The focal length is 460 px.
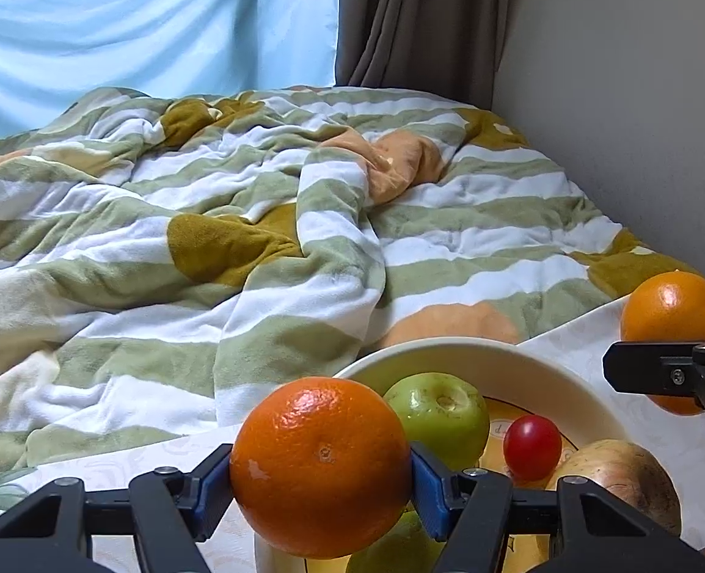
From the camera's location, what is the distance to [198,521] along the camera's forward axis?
0.089m

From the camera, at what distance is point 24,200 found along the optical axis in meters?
0.560

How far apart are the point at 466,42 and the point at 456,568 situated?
1.373 m

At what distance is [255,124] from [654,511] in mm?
869

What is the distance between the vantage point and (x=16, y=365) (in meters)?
0.421

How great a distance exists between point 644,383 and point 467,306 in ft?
1.260

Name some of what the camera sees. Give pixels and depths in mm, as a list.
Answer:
- green apple (438, 418): 175 mm
- small red tomato (533, 445): 195 mm
- brownish pear (621, 482): 141 mm
- bowl (536, 363): 224 mm
- rumpled blanket (138, 265): 507 mm

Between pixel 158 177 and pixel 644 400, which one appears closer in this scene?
pixel 644 400

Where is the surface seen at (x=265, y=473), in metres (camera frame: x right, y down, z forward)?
(-0.022, 0.048, 0.109)

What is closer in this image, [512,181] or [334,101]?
[512,181]

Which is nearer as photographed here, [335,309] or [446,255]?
[335,309]

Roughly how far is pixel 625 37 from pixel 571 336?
833 mm

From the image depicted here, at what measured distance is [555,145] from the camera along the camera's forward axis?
103.3 cm

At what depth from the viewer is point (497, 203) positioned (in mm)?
739

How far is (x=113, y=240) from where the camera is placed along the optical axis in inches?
20.86

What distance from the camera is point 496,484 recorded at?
0.093 metres

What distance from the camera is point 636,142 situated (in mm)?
796

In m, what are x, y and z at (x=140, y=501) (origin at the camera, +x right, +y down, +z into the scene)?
(-0.044, 0.044, 0.080)
